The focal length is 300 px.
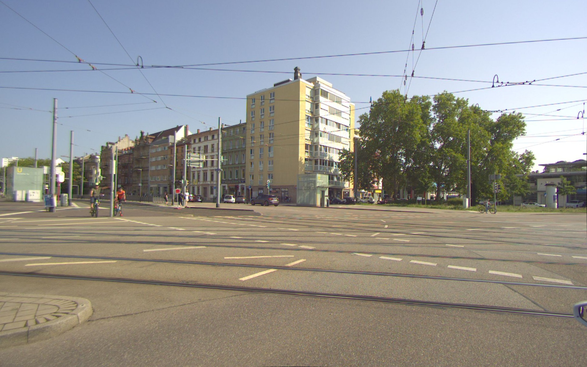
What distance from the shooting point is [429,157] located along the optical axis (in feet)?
170

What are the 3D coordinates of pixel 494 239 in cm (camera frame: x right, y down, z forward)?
(664, 172, 1007)

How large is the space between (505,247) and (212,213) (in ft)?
54.6

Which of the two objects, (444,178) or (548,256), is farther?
(444,178)

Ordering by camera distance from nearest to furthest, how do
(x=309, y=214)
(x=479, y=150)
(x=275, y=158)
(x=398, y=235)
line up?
(x=398, y=235) → (x=309, y=214) → (x=479, y=150) → (x=275, y=158)

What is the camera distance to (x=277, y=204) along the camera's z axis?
3519cm

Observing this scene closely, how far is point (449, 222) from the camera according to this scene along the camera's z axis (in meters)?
16.5

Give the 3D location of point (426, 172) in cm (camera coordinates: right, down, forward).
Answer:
(2303, -229, 5280)

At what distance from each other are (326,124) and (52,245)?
57274 mm

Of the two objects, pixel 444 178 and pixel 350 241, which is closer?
pixel 350 241

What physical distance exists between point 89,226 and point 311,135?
168ft

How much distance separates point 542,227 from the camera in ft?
48.3

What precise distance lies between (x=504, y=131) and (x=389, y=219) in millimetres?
49522

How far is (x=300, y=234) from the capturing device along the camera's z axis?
10.5m

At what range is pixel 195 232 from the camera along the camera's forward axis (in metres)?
10.8

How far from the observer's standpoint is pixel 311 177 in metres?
40.0

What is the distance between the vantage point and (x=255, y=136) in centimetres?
6470

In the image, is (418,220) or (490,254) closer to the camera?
(490,254)

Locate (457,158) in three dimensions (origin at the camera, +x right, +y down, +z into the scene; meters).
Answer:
(25.52, -4.17, 47.60)

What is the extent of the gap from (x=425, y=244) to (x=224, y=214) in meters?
13.8

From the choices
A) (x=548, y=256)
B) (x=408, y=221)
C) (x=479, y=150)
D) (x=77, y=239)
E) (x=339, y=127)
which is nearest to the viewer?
(x=548, y=256)

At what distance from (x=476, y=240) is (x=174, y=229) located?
10.5m

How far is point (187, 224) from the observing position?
43.8 ft
